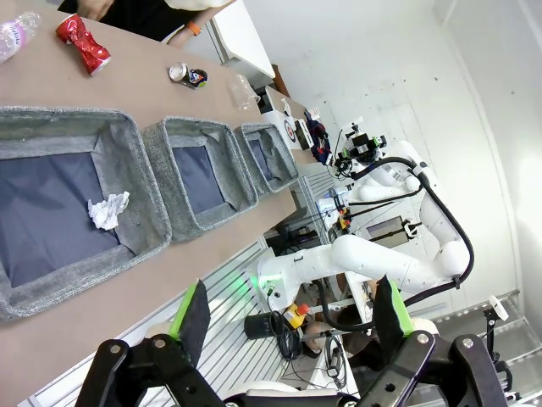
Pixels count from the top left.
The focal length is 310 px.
The spot at pixel column 523, row 325 is how far from the camera? Answer in cm. Leave out the unit. 264
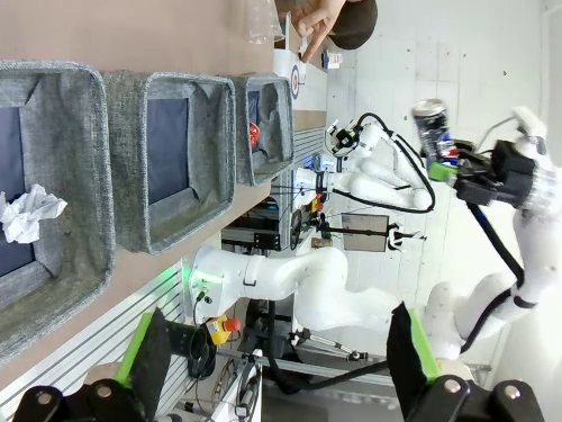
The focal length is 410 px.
The spot at pixel column 316, row 176 is how far from the camera? Answer in cm. Leave out the unit. 222
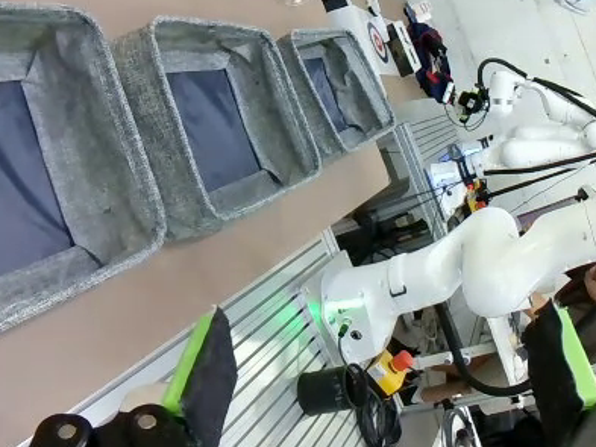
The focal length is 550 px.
The spot at pixel column 123, row 252 is how far from the camera? Answer in cm. Leave out the unit. 47
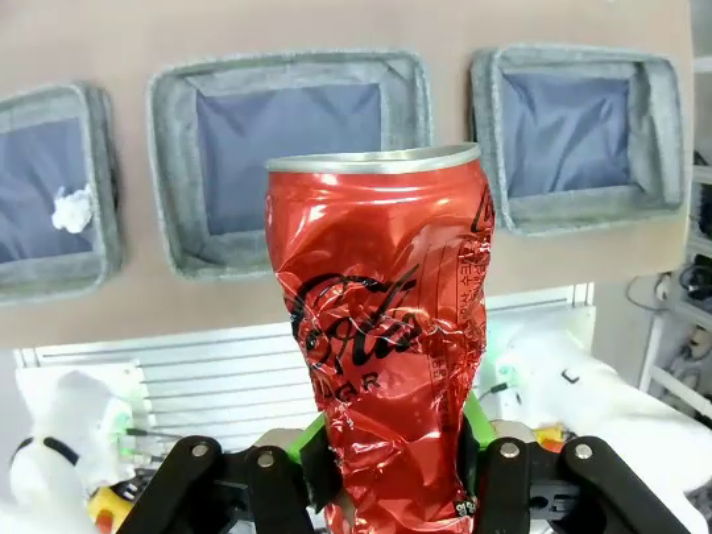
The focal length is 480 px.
The spot at pixel column 276, row 91 is how far from the camera? Answer in cm. Leave out the unit. 50
